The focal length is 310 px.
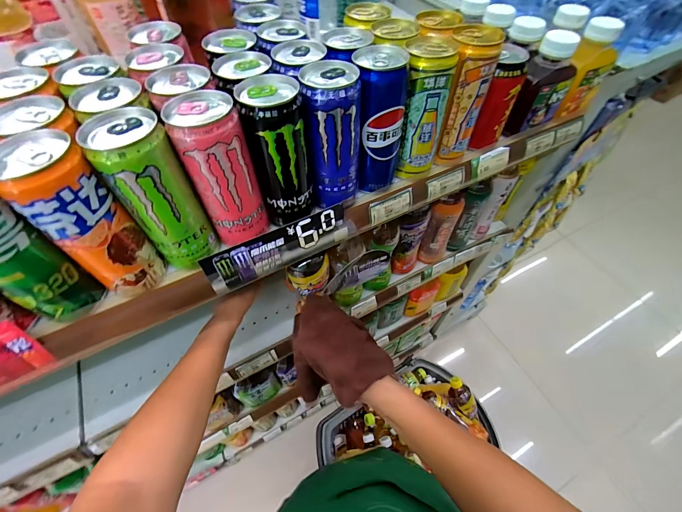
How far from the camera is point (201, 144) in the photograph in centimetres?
23.7

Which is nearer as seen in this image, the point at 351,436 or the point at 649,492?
the point at 351,436

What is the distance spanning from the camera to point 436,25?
0.34 meters

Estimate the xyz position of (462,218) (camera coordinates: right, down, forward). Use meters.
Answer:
(0.231, -0.071, 0.593)

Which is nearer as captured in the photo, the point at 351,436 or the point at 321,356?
the point at 321,356

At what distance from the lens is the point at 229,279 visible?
0.34 m

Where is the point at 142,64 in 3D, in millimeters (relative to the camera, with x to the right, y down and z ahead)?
(-189, -183, 297)

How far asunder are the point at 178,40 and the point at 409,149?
276 millimetres

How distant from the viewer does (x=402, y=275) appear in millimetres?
638

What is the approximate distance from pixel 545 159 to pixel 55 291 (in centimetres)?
73.5

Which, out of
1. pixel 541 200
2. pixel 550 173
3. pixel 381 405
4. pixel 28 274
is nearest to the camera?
pixel 28 274

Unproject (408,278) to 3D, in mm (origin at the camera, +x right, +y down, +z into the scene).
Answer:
(139, 48, 645)

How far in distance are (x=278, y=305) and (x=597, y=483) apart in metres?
1.91

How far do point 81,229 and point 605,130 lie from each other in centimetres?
79.2

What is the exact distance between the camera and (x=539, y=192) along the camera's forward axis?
690mm

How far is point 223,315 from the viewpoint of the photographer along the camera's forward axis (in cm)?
43.2

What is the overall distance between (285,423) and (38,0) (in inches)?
48.37

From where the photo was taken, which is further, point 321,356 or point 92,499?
point 321,356

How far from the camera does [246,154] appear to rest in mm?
269

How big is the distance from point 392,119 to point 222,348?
1.140 feet

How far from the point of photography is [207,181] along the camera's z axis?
0.27 m

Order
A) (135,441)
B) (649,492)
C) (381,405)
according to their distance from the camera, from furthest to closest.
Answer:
(649,492)
(381,405)
(135,441)

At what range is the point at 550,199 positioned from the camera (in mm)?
714
